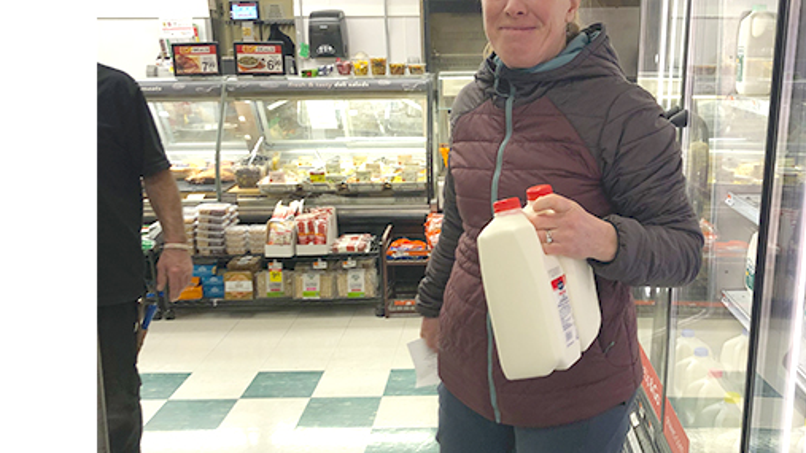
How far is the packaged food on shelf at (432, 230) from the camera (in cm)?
525.0
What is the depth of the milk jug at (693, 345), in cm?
290.4
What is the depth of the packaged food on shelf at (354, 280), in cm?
545.3
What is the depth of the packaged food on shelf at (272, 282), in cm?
543.4
